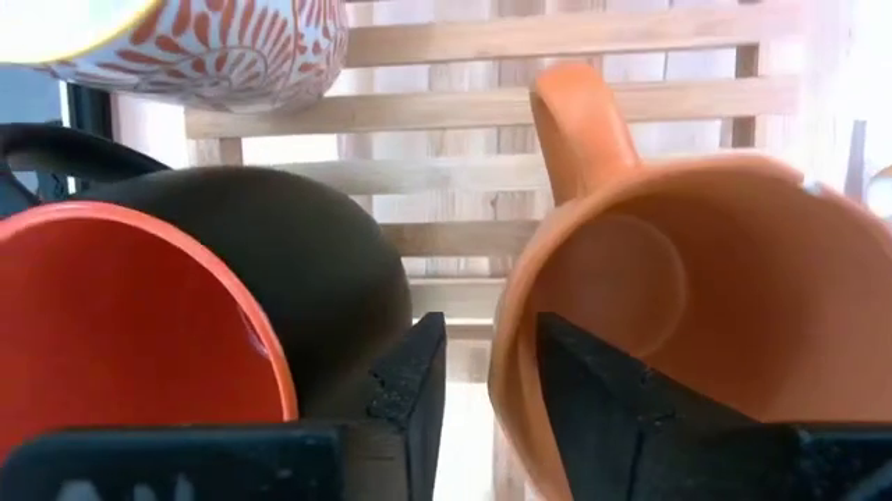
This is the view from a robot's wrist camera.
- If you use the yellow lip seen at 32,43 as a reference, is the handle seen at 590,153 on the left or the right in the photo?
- right
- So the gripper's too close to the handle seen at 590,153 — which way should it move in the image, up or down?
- down
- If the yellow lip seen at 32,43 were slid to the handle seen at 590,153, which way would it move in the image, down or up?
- down
